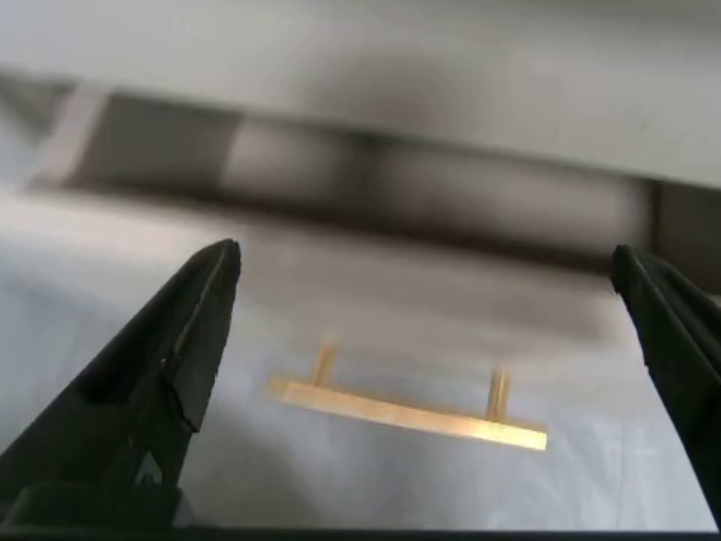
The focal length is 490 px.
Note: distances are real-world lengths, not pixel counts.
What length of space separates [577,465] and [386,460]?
25.3 centimetres

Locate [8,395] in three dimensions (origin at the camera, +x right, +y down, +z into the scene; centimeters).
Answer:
(-49.8, 17.8, 73.3)

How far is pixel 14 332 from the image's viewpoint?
0.761m

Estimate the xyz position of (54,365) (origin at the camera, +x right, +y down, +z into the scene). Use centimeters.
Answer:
(-43.9, 13.8, 74.0)

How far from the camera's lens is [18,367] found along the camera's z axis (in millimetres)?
744

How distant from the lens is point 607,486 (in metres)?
0.623

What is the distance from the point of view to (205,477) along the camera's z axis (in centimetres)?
67.4

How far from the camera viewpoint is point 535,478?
63.5 centimetres

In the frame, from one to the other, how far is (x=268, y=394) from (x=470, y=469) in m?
0.295

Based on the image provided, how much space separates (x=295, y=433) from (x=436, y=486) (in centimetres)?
20.2

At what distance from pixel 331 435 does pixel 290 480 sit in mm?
78

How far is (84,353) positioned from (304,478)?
36.9cm

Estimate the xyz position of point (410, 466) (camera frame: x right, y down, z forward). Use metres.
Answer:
(0.069, 0.262, 0.655)

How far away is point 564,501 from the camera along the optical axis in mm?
623

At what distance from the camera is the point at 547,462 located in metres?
0.638

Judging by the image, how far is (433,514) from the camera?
635 millimetres

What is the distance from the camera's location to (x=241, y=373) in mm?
713
